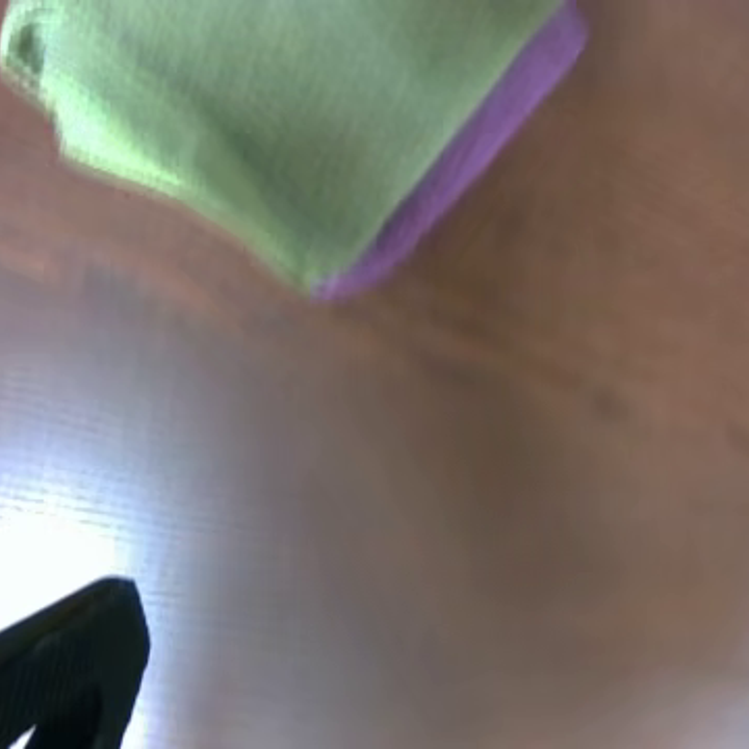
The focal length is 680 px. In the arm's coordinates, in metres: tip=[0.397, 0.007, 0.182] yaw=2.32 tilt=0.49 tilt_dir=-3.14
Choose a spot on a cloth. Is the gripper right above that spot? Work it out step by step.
Cloth: pixel (267, 113)
Where the gripper would land: (285, 411)
Gap right in the picture: about -0.011 m
Gap up in the picture: about 0.099 m
Picture right, in the arm's axes = (cos(yaw), sin(yaw)) = (cos(2.32), sin(2.32)) = (-0.681, 0.732)
Picture up, in the arm's axes = (-sin(yaw), cos(yaw)) = (-0.732, -0.681)
Move = gap right * picture right + gap up * picture up = -0.011 * (-0.681, 0.732) + 0.099 * (-0.732, -0.681) = (-0.065, -0.075) m
Goal = tip + move = (0.397, 0.007) + (-0.065, -0.075) = (0.332, -0.068) m
Distance to move = sqrt((-0.065)^2 + (-0.075)^2) = 0.099 m
Lined up (within 0.02 m)? 0.099 >= 0.02, so no
